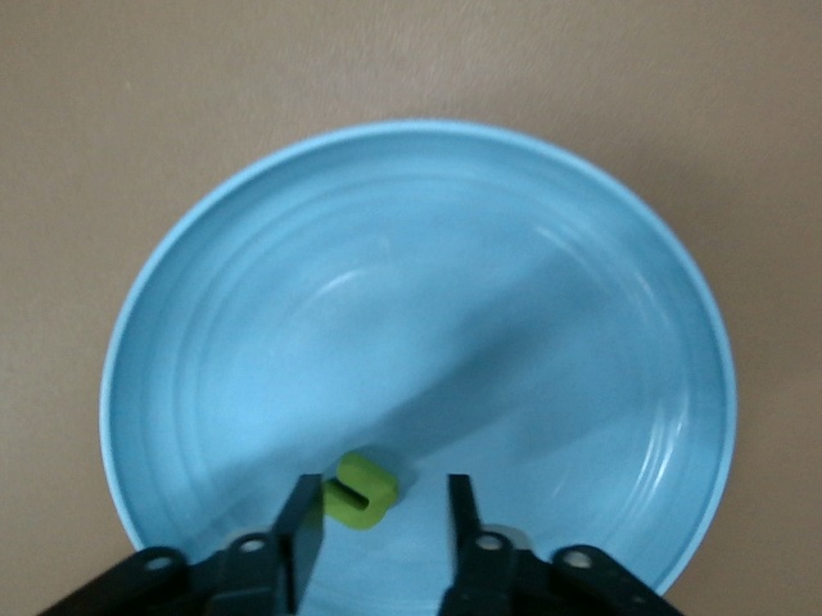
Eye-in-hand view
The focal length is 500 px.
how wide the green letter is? 0.021 m
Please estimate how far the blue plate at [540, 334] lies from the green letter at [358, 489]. 0.082 m
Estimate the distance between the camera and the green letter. 0.171 m
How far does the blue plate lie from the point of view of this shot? 0.167 m
